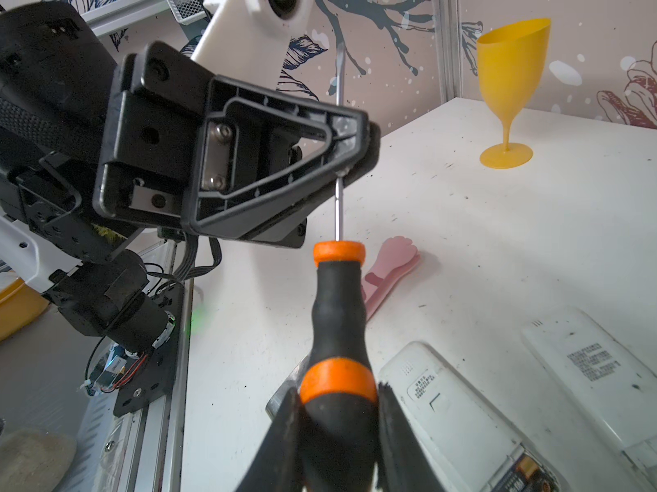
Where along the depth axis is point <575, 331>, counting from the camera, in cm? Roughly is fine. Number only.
22
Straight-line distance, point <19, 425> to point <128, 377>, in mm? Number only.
178
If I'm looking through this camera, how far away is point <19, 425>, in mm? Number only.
395
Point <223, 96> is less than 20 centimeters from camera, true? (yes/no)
Yes
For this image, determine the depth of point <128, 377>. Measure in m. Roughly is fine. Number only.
0.37
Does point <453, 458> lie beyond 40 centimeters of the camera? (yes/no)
No
